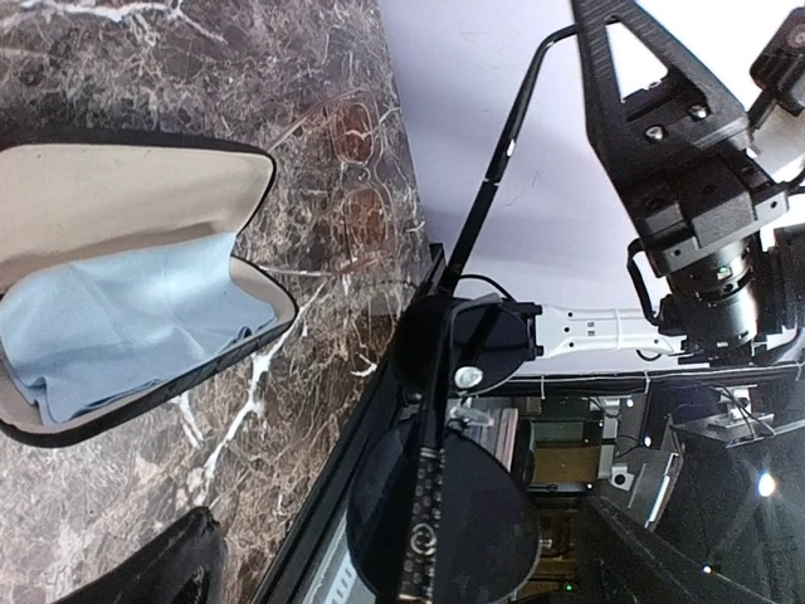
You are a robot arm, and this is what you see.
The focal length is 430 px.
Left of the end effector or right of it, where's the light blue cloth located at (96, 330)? Left, that's it.
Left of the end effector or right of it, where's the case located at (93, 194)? Left, that's it.
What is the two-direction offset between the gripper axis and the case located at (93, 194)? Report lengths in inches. In the gripper's own frame, pointing the fingers straight at the case located at (93, 194) calls for a shift of 4.4 inches to the left and 2.8 inches up.
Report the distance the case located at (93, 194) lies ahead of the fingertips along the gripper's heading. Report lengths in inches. 2.8 inches or so.
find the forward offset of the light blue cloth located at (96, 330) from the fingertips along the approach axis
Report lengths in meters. The light blue cloth located at (96, 330) is 0.048 meters ahead.
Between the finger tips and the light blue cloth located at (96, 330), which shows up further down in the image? In the image, the finger tips appear further down.
